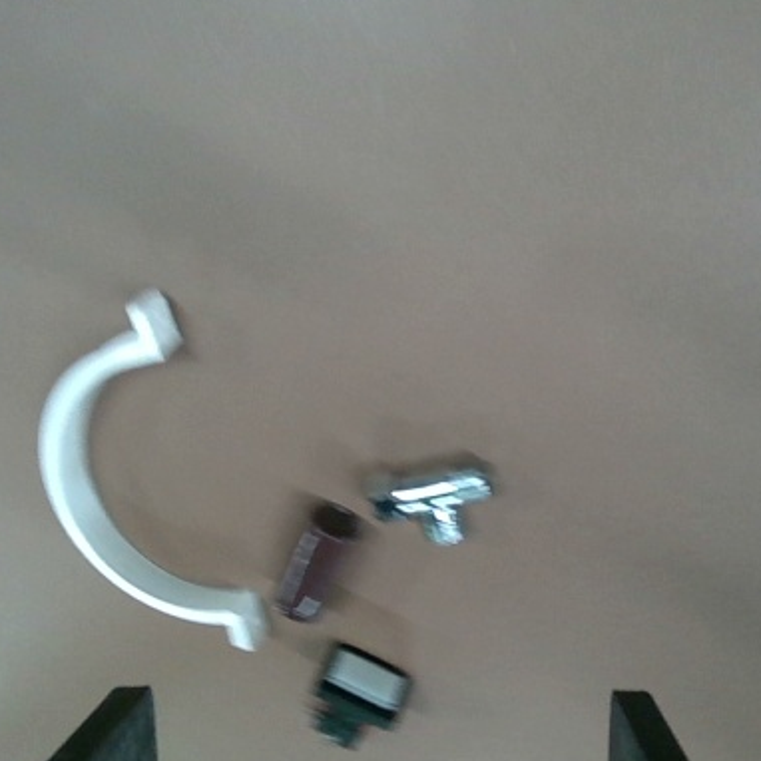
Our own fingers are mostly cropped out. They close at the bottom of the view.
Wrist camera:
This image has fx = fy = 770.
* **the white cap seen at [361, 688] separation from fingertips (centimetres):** 28
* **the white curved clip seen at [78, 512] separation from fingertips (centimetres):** 32
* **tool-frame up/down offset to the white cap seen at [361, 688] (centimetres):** down by 10
